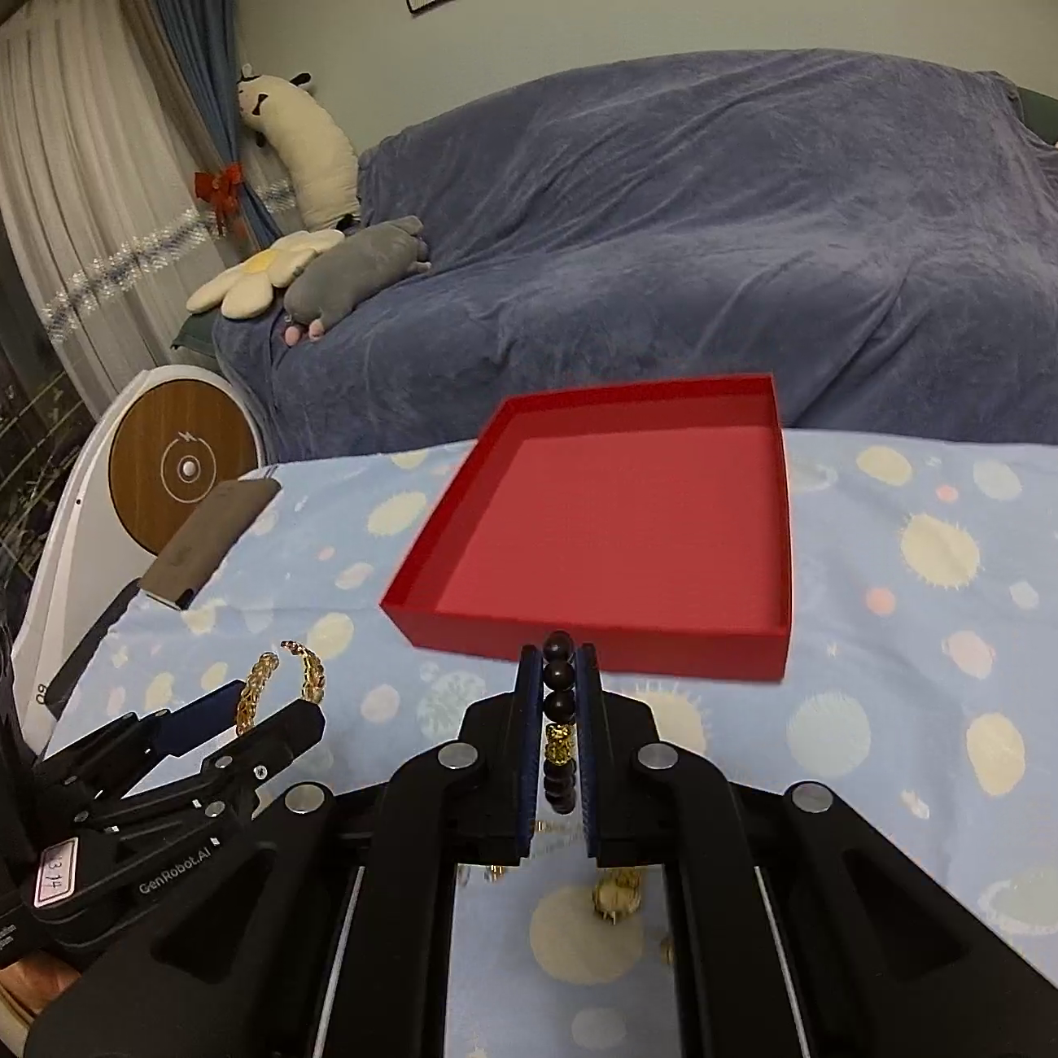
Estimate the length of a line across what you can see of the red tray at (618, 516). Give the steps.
True size ≈ 25.4 cm
Edge pixels: (423, 527), (789, 527)
Apparent size = 789 − 423 = 366 px
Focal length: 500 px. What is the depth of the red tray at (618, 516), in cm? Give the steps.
Distance = focal length × true size / apparent size = 500 × 25.4 / 366 = 34.7 cm
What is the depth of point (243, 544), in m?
0.499
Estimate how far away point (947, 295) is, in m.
0.546
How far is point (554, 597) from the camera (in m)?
0.331
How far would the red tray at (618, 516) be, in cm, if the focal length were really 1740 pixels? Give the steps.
Distance = focal length × true size / apparent size = 1740 × 25.4 / 366 = 120.8 cm
